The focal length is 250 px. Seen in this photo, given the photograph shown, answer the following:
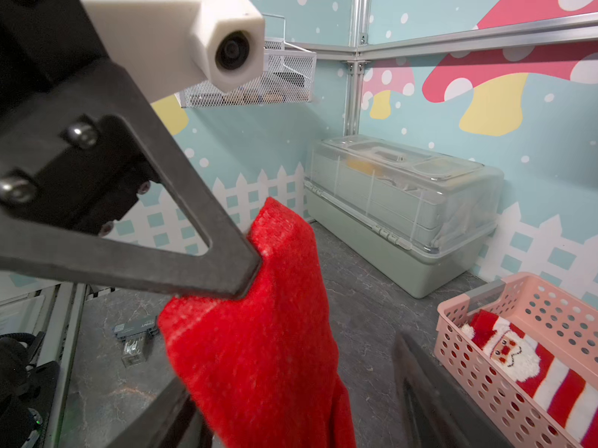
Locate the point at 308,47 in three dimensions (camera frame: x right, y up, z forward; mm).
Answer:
(24, 410, 613)

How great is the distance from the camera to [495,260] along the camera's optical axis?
54.0 centimetres

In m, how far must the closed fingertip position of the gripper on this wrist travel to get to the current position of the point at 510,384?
0.31

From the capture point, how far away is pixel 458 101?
52.5cm

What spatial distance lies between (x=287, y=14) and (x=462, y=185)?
0.53 m

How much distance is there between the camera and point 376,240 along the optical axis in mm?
520

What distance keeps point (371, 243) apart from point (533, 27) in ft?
1.39

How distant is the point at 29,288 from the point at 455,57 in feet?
3.17

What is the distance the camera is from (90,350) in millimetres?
405

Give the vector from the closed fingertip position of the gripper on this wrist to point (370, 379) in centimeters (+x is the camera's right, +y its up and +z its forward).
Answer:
(10.1, -15.8, 26.5)

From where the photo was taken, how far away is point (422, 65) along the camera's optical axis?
0.57 m

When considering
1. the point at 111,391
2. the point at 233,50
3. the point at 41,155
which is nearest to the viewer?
the point at 41,155

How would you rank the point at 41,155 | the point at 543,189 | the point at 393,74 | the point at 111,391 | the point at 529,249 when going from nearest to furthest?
1. the point at 41,155
2. the point at 111,391
3. the point at 543,189
4. the point at 529,249
5. the point at 393,74

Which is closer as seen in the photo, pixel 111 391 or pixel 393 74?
pixel 111 391

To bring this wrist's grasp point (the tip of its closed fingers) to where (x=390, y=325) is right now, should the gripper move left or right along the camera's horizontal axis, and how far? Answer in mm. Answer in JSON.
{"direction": "right", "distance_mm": 158}

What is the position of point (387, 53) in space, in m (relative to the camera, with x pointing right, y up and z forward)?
(0.218, 0.393, 0.604)

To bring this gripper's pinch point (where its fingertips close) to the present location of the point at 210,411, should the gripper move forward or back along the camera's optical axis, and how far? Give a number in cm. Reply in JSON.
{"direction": "back", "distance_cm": 3.4}

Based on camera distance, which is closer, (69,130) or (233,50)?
(69,130)

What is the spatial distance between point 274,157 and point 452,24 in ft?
1.57

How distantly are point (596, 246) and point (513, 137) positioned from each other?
21.4 cm

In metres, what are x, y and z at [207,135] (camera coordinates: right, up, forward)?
(-0.209, 0.190, 0.575)

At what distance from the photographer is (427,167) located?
459 mm

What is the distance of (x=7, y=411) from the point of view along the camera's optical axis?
0.862 feet

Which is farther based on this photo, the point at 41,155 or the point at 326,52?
the point at 326,52

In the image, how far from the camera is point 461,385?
0.35 m

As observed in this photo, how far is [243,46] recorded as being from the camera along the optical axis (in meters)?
0.13

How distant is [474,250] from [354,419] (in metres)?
0.39
